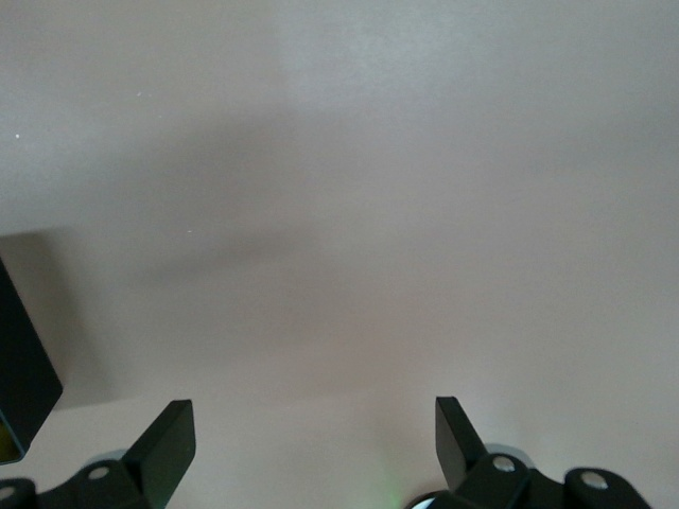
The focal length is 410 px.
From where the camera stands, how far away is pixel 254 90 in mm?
429

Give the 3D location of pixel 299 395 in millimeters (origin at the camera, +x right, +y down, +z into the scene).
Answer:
(-61, 198, 584)

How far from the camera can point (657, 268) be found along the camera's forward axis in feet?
1.804

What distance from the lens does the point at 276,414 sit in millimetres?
594

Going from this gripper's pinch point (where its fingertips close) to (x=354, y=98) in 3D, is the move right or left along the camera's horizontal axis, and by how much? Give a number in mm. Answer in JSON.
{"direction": "right", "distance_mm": 24}

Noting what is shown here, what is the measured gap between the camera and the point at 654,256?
541 millimetres

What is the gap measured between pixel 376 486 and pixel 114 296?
0.499 metres

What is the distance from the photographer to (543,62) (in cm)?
43.9

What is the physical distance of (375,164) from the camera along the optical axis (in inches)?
18.44

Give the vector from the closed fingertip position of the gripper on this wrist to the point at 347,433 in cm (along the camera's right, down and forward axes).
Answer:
(1.9, 20.9, 45.6)

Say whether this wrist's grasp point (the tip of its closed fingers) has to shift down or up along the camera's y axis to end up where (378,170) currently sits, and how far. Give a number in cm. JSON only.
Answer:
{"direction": "up", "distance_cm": 15.8}

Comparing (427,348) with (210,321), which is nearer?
(210,321)

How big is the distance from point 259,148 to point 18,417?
40.4 centimetres

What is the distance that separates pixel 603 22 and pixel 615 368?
47.4 cm

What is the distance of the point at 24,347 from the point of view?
18.95 inches

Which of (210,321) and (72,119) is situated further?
(210,321)

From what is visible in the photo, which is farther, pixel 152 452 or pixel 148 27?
pixel 148 27

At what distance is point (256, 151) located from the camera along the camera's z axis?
17.82 inches

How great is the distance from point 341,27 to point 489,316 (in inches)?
15.80

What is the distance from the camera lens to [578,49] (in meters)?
0.437

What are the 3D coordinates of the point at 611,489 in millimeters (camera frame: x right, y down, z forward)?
(60, 52, 91)

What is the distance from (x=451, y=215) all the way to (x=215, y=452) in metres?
0.485

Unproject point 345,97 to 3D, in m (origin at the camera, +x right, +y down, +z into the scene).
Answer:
(0.003, -0.170, 0.438)

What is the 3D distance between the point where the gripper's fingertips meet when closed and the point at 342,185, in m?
0.342

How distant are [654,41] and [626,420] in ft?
1.819

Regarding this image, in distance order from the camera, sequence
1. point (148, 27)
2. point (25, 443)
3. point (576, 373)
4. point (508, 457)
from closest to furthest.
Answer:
point (508, 457), point (148, 27), point (25, 443), point (576, 373)

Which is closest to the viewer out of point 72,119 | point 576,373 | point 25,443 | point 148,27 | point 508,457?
point 508,457
